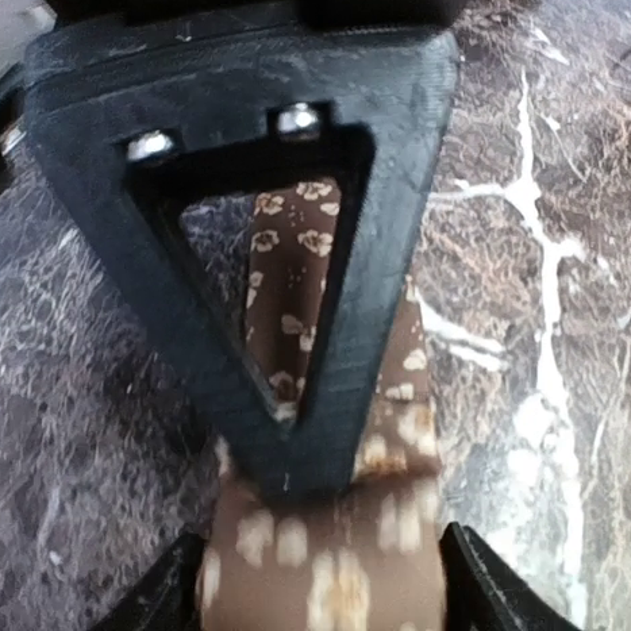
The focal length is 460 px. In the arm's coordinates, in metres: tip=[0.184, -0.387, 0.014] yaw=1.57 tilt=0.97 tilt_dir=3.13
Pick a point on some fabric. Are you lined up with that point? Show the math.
Fabric: at (350, 562)
Spot straight below the gripper: (327, 554)
Error right in the image ~ 0.004 m
Error up in the image ~ -0.002 m
Image right, in the arm's axes = (cos(yaw), sin(yaw)) = (cos(1.57), sin(1.57)) = (0.001, 1.000)
Image up, in the arm's axes = (-sin(yaw), cos(yaw)) = (-1.000, 0.001)
Move = error right * image right + error up * image up = 0.004 * (0.001, 1.000) + (-0.002) * (-1.000, 0.001) = (0.002, 0.004) m
New position = tip + move = (0.184, -0.387) + (0.002, 0.004) = (0.186, -0.383) m
Length of the move = sqrt(0.002**2 + 0.004**2) = 0.004 m
Lined up (within 0.02 m)? 0.004 < 0.02, so yes
